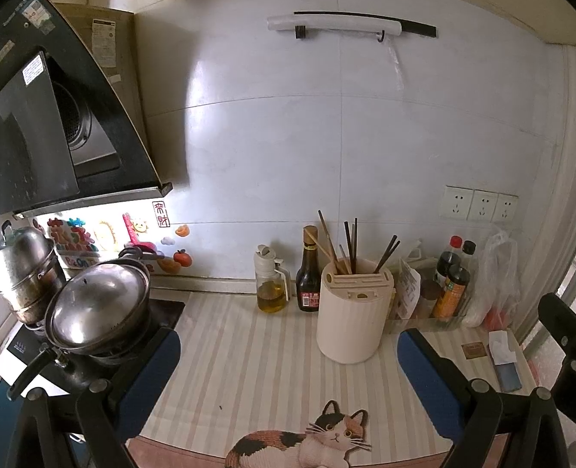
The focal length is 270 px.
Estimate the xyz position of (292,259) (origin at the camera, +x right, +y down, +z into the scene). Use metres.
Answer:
(0.011, 0.063, 0.657)

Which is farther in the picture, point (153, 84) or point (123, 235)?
point (123, 235)

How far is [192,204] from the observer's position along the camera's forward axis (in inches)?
23.63

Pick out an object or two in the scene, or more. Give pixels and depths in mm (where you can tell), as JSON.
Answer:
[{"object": "lidded wok", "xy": [97, 309], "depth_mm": 446}, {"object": "cream utensil holder", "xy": [352, 311], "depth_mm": 429}, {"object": "dark sauce bottle", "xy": [309, 278], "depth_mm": 598}, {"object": "oil dispenser", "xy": [269, 280], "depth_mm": 599}, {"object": "range hood", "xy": [40, 132]}, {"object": "striped counter mat", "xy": [250, 355], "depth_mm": 528}]

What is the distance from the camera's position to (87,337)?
1.278ft

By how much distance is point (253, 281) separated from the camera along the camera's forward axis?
2.289ft

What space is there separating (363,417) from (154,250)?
2.190ft

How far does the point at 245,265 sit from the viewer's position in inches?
26.75

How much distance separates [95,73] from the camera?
29.1 cm

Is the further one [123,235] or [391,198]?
[123,235]

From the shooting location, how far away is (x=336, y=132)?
0.49 metres

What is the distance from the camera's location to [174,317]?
0.63 meters

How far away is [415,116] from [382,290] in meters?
0.35

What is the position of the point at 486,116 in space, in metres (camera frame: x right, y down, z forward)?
(0.432, -0.264, 0.409)

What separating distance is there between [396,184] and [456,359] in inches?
16.70

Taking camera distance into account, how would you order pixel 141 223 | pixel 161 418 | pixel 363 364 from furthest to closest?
pixel 141 223 → pixel 363 364 → pixel 161 418

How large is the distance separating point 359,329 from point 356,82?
46.0 cm

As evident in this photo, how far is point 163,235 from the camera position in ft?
2.14
